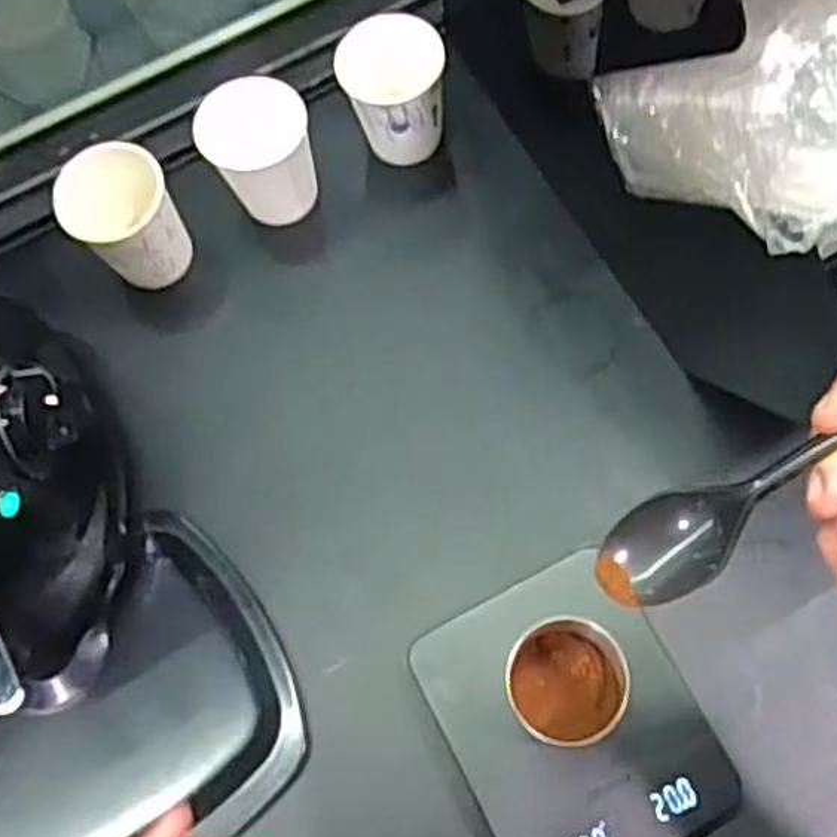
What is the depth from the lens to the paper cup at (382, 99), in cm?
63.9
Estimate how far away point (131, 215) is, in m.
0.59
